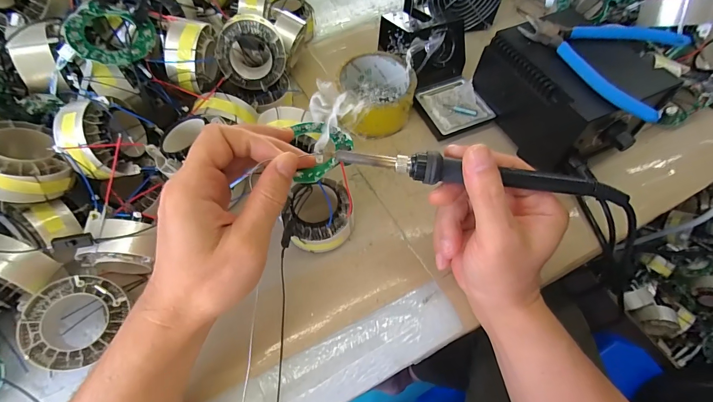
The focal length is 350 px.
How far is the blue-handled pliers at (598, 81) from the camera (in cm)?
32.4
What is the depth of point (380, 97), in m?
0.37
